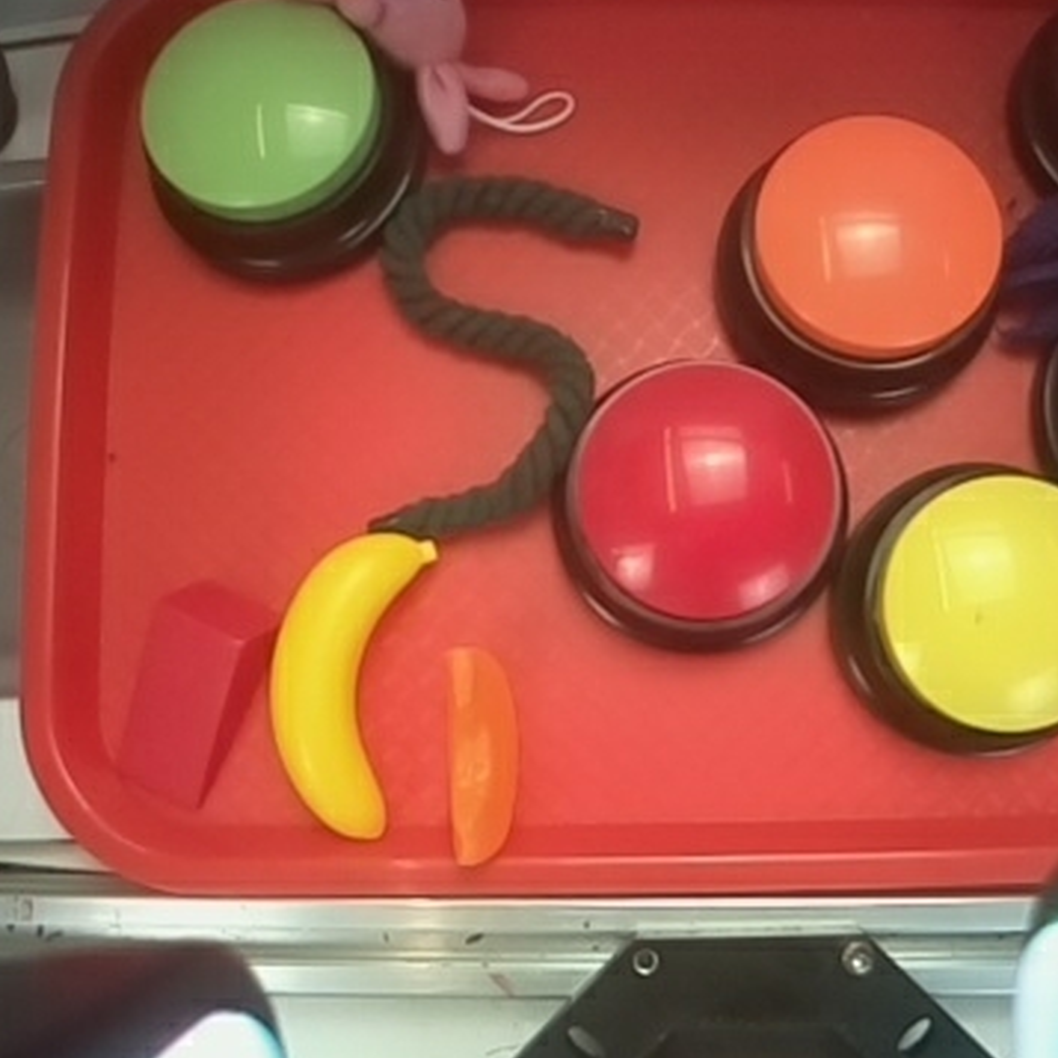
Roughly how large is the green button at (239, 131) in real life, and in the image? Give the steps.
Physical span ≈ 6.8 cm
Endpoints: (180, 191), (345, 26)
Span in pixels = √((345 - 180)² + (191 - 26)²) = 233 px
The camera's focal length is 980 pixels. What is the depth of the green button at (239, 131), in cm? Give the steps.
Depth = focal length · physical span / span in pixels = 980 · 6.8 / 233 = 28.6 cm
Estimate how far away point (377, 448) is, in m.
0.299
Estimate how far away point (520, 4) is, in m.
0.304
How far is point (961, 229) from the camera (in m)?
0.273
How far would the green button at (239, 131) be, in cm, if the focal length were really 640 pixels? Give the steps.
Depth = focal length · physical span / span in pixels = 640 · 6.8 / 233 = 18.7 cm
